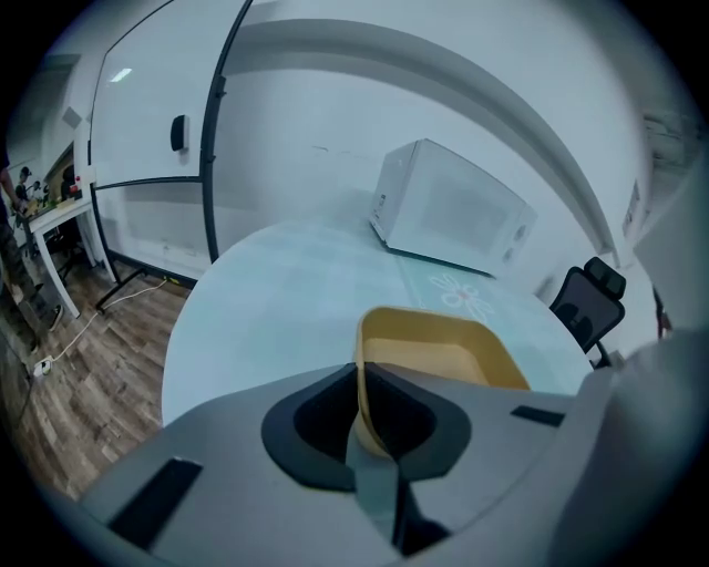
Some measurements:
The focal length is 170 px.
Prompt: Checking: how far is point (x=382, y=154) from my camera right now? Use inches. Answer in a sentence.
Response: Point (x=382, y=154) has a depth from the camera of 22.7 in.

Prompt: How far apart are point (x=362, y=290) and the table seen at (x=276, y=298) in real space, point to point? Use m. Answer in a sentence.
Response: The actual distance between point (x=362, y=290) and the table seen at (x=276, y=298) is close to 0.119 m.

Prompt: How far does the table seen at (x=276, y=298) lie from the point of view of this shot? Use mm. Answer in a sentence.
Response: Relative to the camera, the table seen at (x=276, y=298) sits at a depth of 187 mm.

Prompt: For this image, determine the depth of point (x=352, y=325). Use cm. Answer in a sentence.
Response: The depth of point (x=352, y=325) is 18.5 cm.

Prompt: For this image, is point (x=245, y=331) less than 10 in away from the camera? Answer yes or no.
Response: Yes

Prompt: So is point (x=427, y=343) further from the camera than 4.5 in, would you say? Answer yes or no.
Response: Yes

